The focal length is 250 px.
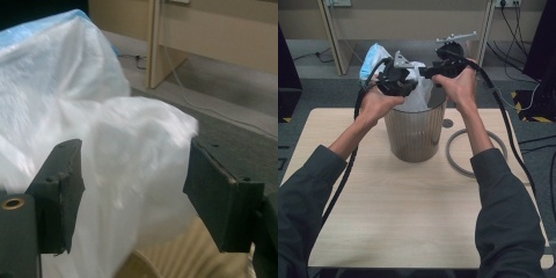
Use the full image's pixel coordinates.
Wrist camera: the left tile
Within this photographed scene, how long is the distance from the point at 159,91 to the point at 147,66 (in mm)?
190

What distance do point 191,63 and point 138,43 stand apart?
1.751 feet

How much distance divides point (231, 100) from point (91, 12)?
1.10m

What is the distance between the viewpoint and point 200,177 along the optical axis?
0.09 m

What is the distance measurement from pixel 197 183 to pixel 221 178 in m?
0.02

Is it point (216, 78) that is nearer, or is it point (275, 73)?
point (275, 73)

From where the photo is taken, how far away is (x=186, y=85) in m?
1.83

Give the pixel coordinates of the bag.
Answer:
[42, 97]

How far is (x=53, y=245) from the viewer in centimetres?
7.3

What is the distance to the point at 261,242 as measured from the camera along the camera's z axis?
0.07 meters

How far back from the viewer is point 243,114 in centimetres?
162.8

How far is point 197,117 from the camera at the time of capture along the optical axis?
5.198 ft

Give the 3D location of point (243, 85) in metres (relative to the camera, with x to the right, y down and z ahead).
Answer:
(0.731, -0.380, 1.857)

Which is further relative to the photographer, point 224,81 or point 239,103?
point 224,81

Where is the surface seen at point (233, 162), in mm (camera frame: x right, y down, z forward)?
(30, 8, 85)

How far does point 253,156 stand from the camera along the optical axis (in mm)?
1376

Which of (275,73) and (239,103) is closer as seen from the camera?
(275,73)

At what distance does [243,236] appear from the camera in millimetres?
80
